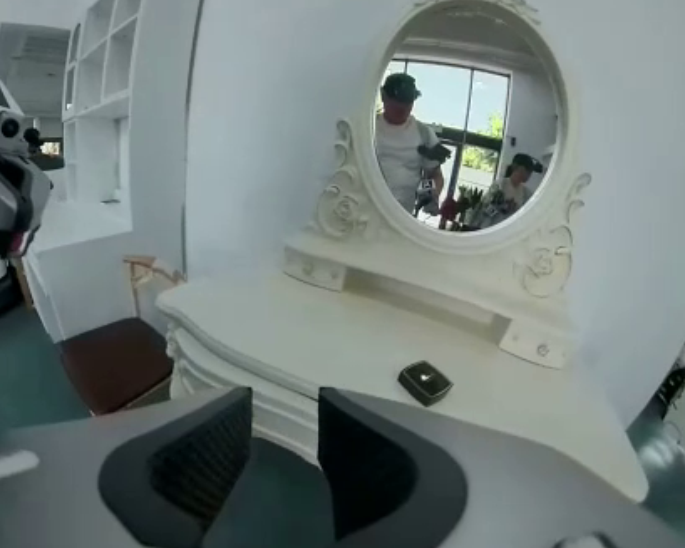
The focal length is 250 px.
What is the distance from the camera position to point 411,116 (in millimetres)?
607

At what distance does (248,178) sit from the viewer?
817mm

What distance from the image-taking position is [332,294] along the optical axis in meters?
0.619

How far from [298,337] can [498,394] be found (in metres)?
0.368

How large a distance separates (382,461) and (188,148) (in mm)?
1195

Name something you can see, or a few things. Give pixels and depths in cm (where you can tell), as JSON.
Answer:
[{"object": "oval mirror", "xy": [473, 114]}, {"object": "black box", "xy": [424, 381], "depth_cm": 38.2}]

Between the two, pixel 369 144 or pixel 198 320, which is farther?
pixel 369 144

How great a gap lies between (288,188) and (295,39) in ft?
1.607

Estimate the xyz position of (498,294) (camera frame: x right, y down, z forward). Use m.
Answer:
(0.380, 0.048, 0.593)

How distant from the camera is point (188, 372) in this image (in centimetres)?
38.9

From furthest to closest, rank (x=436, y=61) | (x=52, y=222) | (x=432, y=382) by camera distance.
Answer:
1. (x=52, y=222)
2. (x=436, y=61)
3. (x=432, y=382)

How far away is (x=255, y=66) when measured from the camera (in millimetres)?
681

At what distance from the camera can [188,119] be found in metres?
0.832

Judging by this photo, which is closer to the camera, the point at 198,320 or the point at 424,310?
the point at 198,320

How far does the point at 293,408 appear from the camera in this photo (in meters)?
0.347

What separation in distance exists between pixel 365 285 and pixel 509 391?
1.323 ft

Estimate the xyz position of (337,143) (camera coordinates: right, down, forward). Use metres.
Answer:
(-0.004, -0.344, 0.630)

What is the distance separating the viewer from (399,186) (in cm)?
64.8
